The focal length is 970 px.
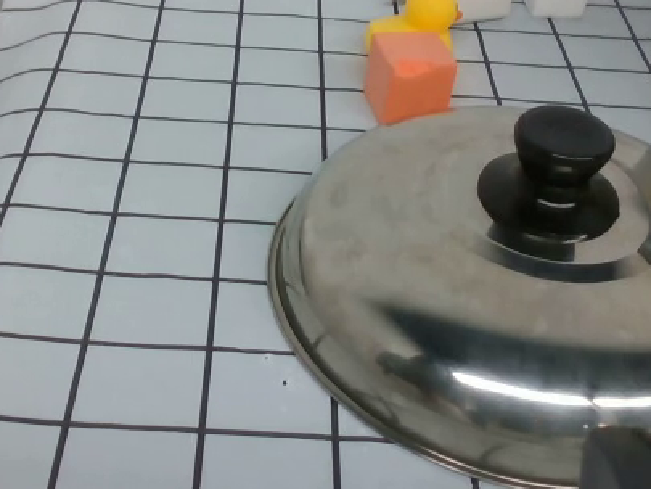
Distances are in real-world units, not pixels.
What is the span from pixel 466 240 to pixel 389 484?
9.5 centimetres

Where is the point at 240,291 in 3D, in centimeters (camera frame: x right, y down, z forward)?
(-3.6, 2.0, 40.7)

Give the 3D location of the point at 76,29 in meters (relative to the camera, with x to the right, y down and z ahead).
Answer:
(-0.147, -0.127, 0.567)

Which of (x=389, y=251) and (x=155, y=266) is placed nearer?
(x=389, y=251)

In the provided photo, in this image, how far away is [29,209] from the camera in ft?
1.43

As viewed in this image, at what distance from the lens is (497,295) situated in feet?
1.15

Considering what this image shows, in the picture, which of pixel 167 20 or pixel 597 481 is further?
pixel 167 20

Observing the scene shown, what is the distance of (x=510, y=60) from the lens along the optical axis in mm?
582

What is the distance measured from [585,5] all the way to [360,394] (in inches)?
15.33

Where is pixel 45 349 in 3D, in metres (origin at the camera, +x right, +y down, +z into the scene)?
(-0.108, 0.041, 0.372)

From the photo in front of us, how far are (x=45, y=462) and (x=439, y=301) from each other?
14.9 centimetres

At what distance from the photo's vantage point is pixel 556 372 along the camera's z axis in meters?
0.33

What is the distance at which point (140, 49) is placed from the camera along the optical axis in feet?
1.83

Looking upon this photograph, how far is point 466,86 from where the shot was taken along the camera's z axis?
555 millimetres

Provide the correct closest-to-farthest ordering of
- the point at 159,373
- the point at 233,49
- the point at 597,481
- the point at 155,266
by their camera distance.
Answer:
the point at 597,481 → the point at 159,373 → the point at 155,266 → the point at 233,49

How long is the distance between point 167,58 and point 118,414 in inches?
10.29

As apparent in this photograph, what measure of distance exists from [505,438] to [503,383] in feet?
0.06

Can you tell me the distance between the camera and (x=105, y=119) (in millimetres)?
498

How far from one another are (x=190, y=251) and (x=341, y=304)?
92 mm

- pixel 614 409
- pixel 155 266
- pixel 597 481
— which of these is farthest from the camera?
pixel 155 266

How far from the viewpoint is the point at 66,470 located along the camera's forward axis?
1.083 feet

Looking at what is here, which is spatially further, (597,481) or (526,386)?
(526,386)

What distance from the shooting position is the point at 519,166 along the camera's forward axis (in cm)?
38.4
